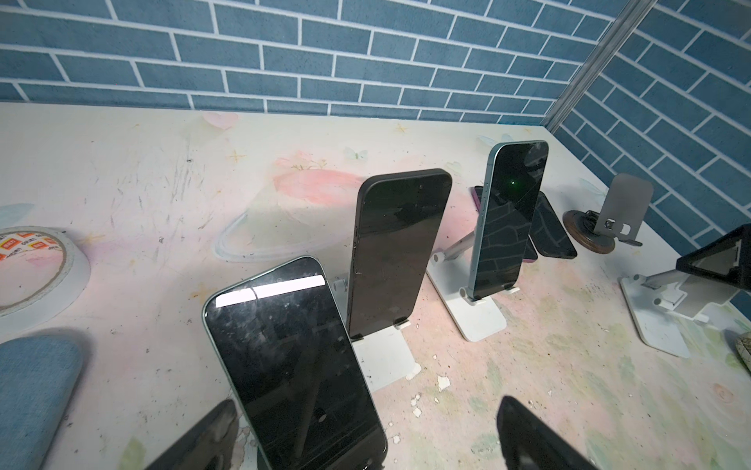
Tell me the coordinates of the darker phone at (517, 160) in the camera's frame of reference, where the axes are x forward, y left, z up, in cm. (23.5, -13.6, 8.0)
